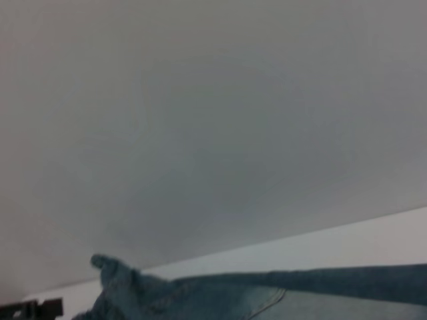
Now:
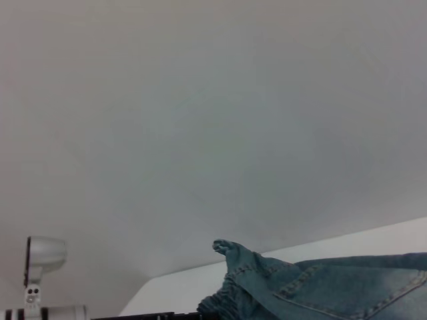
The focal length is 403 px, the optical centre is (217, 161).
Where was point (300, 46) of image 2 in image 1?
[182, 68]
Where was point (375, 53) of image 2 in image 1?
[248, 83]
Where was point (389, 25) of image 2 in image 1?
[260, 59]
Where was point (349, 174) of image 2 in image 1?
[227, 193]
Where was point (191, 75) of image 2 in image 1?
[73, 83]
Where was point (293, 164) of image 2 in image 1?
[176, 181]
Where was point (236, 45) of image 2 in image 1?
[120, 59]
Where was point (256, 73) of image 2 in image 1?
[140, 89]
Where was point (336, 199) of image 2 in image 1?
[216, 216]
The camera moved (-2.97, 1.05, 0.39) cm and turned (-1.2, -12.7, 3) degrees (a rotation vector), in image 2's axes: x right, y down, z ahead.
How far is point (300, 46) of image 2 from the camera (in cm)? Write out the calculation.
Same point in image 1: (182, 68)
Lens distortion: small
Without the rotation = (182, 68) rotated by (1.2, 12.7, -3) degrees = (267, 58)
Disparity in x = 267 − 300 = -33 px
Pixels from centre = 267 − 217 = 50 px
Depth = (focal length × move right − pixels from centre × move ahead) / disparity = (403 × (-2.97) − 50 × 0.39) / (-33) = (-1196.91 − 19.5) / (-33) = -1216.41 / (-33) = 36.9 cm
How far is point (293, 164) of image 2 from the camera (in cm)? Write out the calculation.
Same point in image 1: (176, 181)
Lens distortion: small
Without the rotation = (176, 181) rotated by (1.2, 12.7, -3) degrees = (267, 172)
Disparity in x = 267 − 293 = -26 px
Pixels from centre = 267 − 217 = 50 px
Depth = (focal length × move right − pixels from centre × move ahead) / disparity = (403 × (-2.97) − 50 × 0.39) / (-26) = (-1196.91 − 19.5) / (-26) = -1216.41 / (-26) = 46.8 cm
